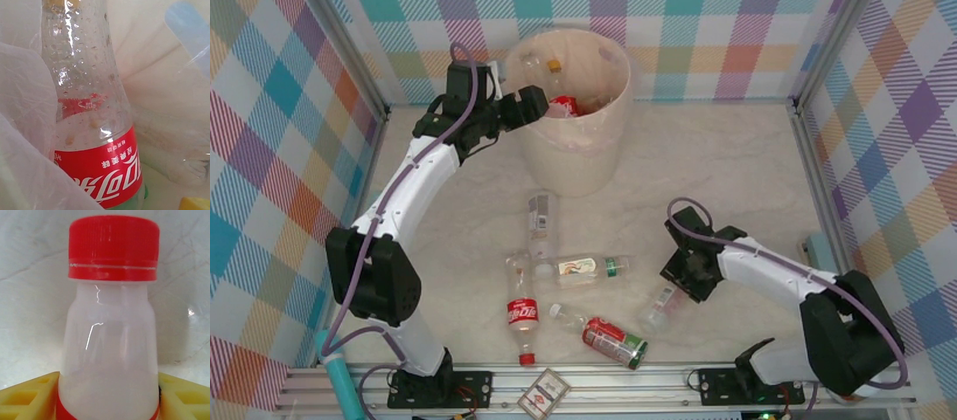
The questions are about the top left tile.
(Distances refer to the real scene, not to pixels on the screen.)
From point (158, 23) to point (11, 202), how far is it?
0.235 m

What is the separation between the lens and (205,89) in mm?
259

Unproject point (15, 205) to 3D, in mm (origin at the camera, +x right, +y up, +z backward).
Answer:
(-29, -32, -73)

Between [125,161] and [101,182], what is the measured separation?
2.0 centimetres

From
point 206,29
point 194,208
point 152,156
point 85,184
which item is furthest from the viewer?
point 152,156

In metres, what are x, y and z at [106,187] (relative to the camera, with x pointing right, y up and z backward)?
(0.001, -0.050, -0.145)

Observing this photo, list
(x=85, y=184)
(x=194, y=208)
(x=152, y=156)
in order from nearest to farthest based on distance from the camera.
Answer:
(x=194, y=208)
(x=85, y=184)
(x=152, y=156)

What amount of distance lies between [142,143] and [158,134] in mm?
24

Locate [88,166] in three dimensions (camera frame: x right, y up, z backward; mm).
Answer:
(-9, -36, -141)

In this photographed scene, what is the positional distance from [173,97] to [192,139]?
0.049 m

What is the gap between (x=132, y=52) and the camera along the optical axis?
0.283m

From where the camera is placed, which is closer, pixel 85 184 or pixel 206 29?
pixel 85 184

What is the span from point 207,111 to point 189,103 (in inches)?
0.74

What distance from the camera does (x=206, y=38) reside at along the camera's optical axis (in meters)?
0.254

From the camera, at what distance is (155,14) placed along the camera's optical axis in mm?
255

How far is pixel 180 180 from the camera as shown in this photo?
26.1 centimetres

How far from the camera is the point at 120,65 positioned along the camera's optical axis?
293 mm

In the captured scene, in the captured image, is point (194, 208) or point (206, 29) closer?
point (194, 208)

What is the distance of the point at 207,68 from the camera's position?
0.255 meters

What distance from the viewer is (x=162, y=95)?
0.283 metres

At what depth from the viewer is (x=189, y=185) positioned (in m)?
0.255
